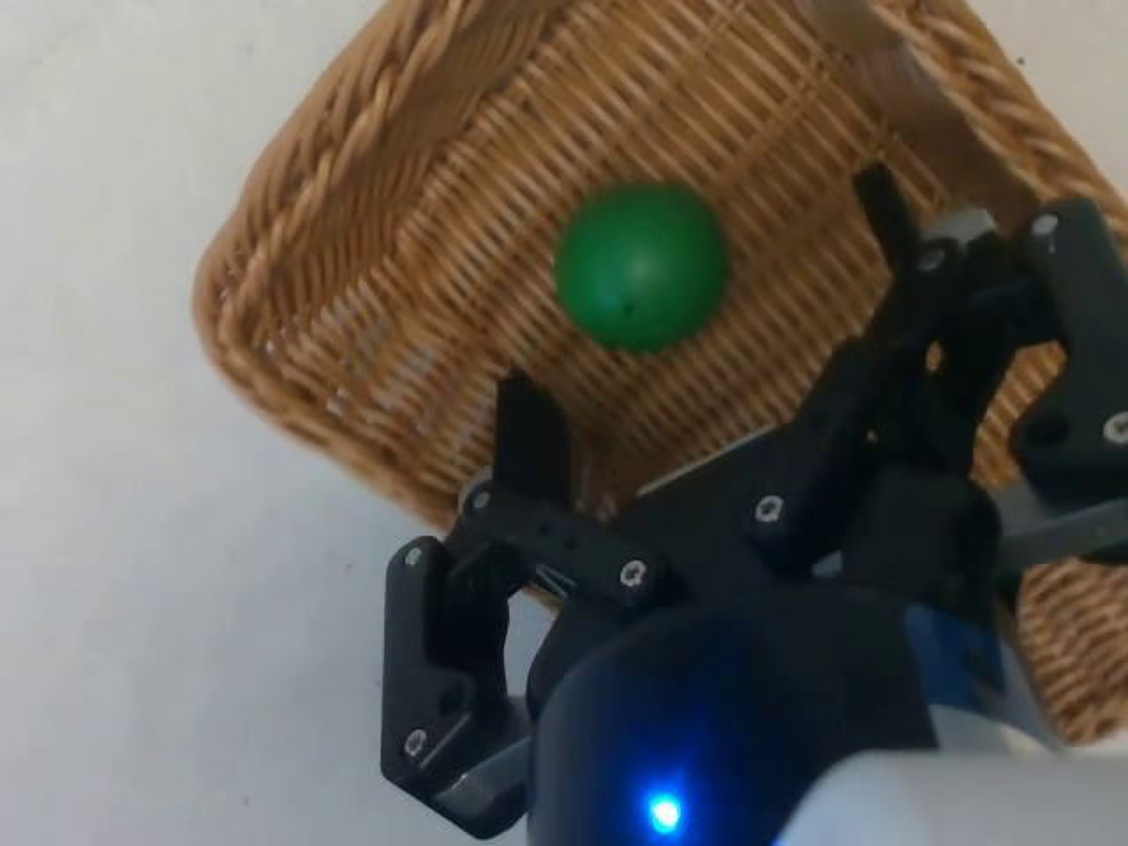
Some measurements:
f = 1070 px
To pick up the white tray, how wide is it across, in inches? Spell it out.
not in frame
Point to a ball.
<644, 265>
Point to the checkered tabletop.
checkered tabletop not found
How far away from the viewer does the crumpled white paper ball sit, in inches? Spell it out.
not visible
